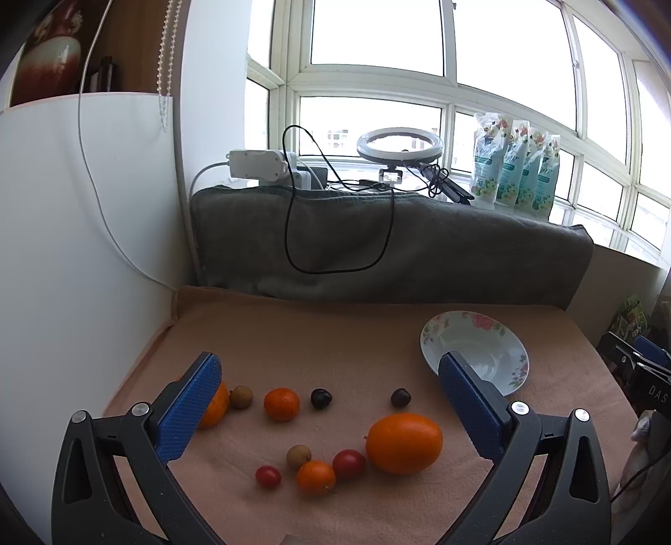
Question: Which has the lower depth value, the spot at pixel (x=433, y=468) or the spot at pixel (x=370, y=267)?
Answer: The spot at pixel (x=433, y=468).

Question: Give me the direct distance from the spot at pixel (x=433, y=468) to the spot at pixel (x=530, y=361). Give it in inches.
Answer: About 10.4 inches.

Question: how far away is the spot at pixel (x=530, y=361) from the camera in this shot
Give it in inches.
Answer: About 12.6 inches.

